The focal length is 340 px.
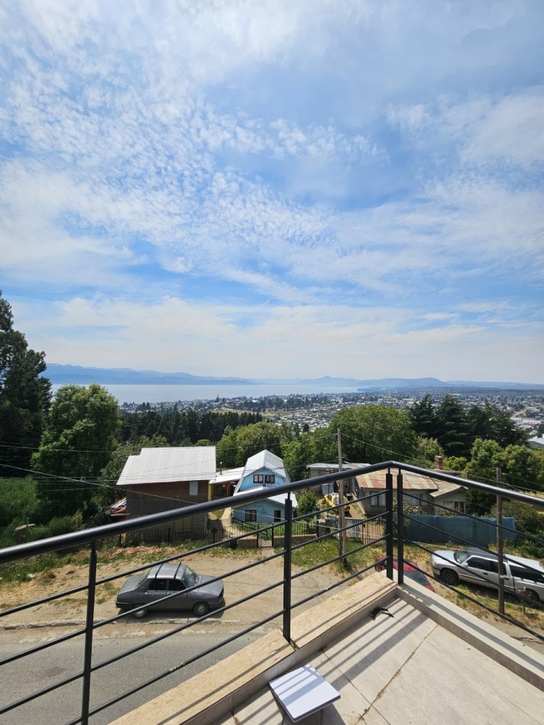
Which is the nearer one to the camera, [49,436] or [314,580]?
[314,580]

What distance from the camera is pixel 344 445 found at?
32.3 meters

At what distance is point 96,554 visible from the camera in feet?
4.25

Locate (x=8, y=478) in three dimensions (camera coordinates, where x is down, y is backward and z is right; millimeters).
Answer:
(9492, -27625, -21646)

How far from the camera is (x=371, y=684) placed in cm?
163

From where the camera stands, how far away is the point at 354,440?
1259 inches

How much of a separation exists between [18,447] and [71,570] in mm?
20346

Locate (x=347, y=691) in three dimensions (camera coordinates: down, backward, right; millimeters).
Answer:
(1545, -1579, 353)

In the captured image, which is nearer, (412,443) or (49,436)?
(49,436)

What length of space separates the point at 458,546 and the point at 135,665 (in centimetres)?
1402

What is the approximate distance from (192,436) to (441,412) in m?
41.4

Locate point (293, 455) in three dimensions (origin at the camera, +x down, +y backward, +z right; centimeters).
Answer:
(943, -3422, 221)

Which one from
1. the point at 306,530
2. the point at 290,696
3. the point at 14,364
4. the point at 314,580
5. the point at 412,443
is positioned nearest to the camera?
the point at 290,696

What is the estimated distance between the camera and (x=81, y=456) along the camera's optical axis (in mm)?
22672

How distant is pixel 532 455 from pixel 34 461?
1385 inches

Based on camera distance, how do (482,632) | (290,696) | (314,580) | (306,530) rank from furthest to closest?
(306,530) → (314,580) → (482,632) → (290,696)

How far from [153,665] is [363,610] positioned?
664cm

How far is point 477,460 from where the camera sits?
91.5ft

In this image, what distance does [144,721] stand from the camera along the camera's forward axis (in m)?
1.35

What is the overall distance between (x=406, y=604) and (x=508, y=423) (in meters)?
52.4

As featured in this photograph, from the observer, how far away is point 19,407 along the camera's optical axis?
27438 mm

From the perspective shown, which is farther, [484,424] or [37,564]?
[484,424]

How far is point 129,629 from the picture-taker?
8.27 m
